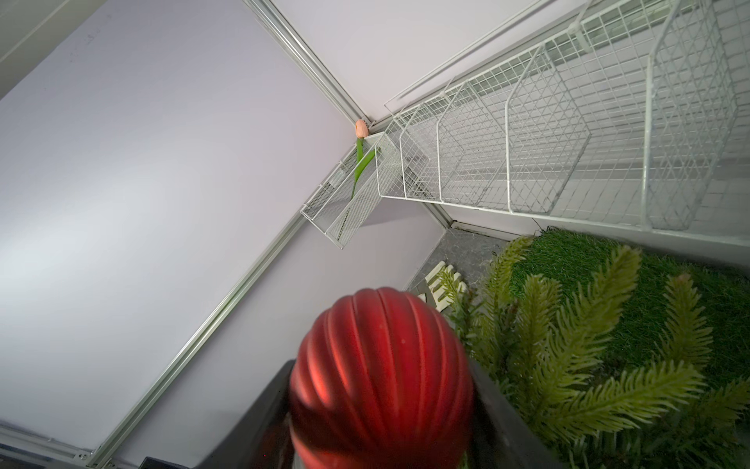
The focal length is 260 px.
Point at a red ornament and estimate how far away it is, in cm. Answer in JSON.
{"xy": [381, 388], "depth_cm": 6.4}
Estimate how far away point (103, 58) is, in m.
0.547
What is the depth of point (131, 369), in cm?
62.0
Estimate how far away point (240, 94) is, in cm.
64.3
